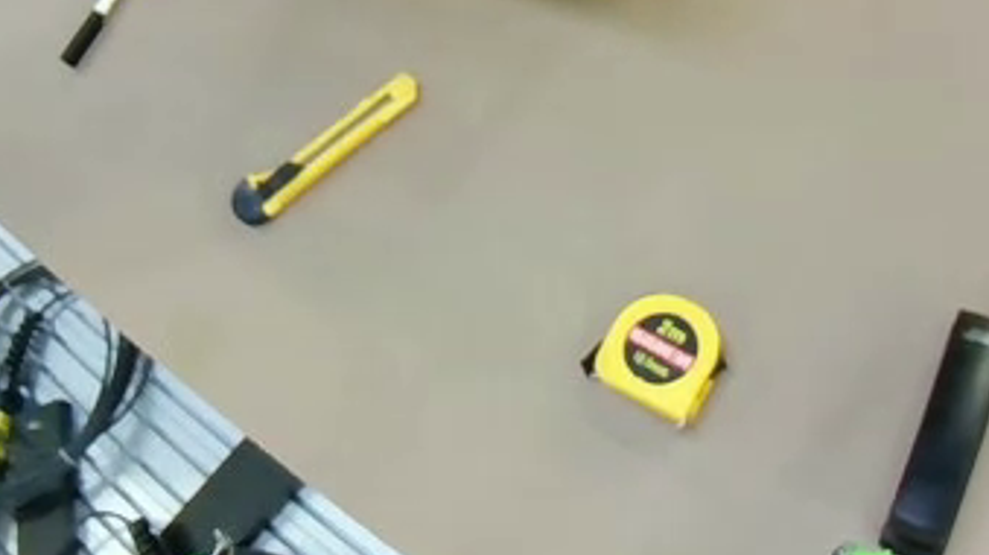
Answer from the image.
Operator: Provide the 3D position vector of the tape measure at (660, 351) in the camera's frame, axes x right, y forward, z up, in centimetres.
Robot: (7.0, 53.5, -5.6)
